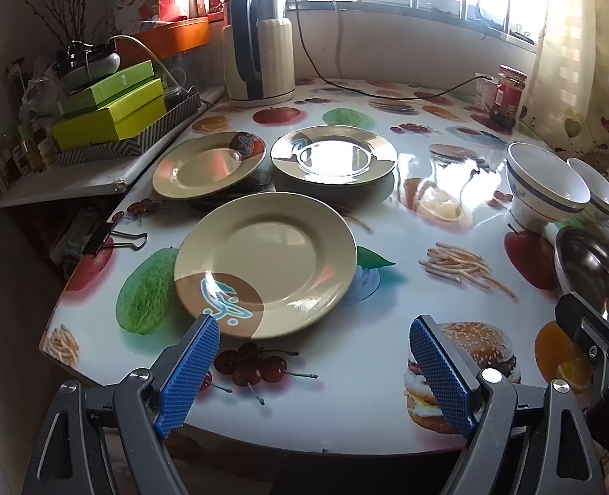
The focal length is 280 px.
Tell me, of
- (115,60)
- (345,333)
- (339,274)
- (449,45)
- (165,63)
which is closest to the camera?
(345,333)

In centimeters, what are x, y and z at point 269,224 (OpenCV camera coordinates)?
(-3.2, -2.1, 25.1)

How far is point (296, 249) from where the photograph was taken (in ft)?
0.757

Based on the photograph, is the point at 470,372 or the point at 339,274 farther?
the point at 339,274

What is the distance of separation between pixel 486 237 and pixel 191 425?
297mm

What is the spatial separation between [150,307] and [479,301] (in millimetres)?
270

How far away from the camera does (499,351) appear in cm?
15.6

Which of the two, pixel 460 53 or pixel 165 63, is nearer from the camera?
pixel 165 63

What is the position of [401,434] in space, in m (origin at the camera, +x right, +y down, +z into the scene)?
(0.057, 0.113, 0.131)

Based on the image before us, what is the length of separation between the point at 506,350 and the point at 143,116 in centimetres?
62.2

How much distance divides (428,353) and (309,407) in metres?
0.094

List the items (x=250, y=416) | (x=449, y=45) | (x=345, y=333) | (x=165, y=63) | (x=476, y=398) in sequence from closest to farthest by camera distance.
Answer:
(x=476, y=398), (x=250, y=416), (x=345, y=333), (x=165, y=63), (x=449, y=45)

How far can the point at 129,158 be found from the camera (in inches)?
15.53

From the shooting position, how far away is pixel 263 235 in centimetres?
24.3

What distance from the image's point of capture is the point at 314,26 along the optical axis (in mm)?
538

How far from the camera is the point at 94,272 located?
0.227 metres

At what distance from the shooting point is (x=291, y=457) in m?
0.132

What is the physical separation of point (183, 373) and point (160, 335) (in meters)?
0.131

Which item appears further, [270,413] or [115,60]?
[115,60]

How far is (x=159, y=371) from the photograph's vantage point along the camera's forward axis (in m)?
0.073

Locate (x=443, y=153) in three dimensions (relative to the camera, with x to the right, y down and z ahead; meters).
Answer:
(0.198, -0.134, 0.342)

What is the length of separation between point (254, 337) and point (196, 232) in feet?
0.393

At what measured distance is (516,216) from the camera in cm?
24.4
